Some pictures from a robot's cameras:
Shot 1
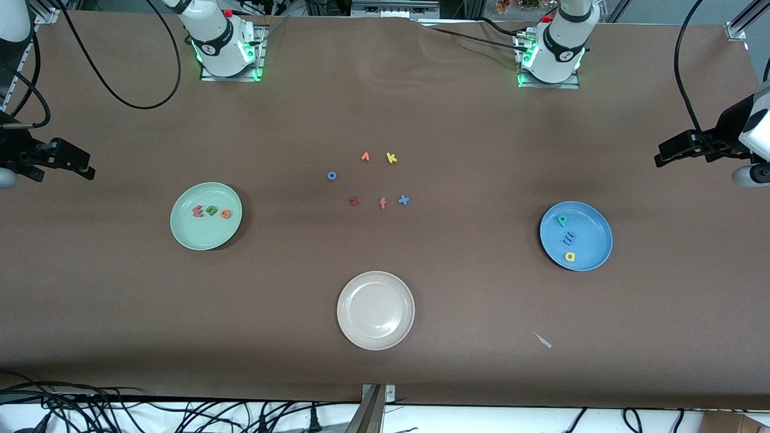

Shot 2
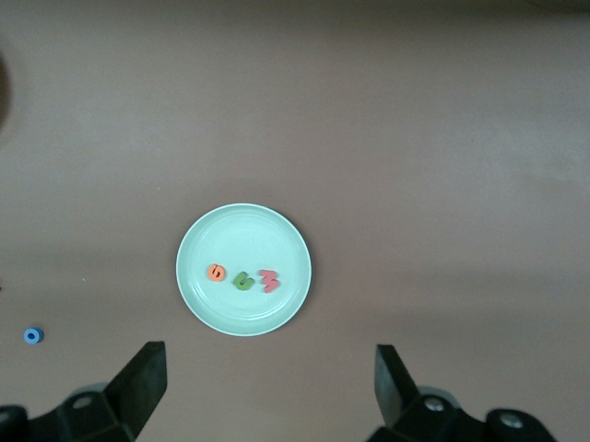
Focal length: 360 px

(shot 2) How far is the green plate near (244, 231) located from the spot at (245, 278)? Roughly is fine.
about 7 cm
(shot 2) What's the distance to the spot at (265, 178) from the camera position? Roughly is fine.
about 53 cm
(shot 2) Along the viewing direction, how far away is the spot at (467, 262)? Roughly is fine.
about 53 cm
